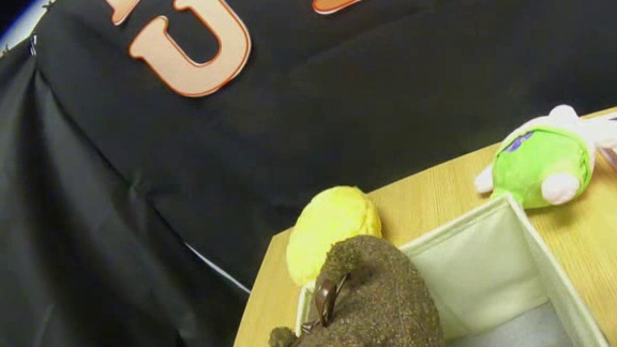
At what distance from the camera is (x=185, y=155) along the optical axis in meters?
0.907

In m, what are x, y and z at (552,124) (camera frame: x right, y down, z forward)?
(0.266, -0.081, 0.332)

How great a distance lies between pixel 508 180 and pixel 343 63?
43.4cm

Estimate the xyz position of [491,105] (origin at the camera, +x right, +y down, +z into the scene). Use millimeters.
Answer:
(339, -171, 619)

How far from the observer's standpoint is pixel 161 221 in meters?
1.028

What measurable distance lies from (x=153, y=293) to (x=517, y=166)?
1.014 metres

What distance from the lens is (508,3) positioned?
502 millimetres

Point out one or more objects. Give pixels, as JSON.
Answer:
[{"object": "brown moccasin", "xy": [370, 314]}, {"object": "open storage box", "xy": [588, 342]}]

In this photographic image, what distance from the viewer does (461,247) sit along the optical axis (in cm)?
24.1

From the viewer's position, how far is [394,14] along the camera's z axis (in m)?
0.587

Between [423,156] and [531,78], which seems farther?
[423,156]

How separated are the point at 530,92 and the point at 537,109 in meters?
0.045

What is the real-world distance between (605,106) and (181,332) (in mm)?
1309

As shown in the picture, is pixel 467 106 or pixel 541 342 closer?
pixel 541 342

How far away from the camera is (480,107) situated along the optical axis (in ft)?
2.062

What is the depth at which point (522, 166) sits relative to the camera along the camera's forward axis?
1.116 ft

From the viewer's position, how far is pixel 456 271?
0.252 meters
